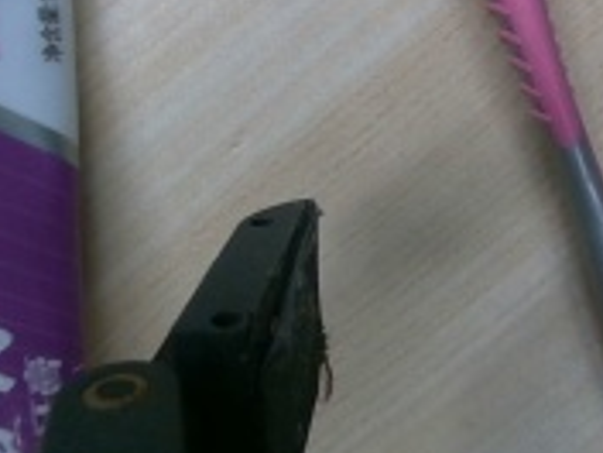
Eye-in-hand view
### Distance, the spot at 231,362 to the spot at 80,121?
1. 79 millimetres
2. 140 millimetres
1.

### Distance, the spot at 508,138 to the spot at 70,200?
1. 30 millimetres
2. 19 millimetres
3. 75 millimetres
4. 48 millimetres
3.

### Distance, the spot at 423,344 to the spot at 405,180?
31 millimetres

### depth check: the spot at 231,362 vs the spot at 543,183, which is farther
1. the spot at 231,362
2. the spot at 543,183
2.

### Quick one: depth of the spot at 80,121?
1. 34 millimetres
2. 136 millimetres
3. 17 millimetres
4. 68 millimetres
2.

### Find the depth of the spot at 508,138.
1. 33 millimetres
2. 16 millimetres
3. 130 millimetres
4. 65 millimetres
3.

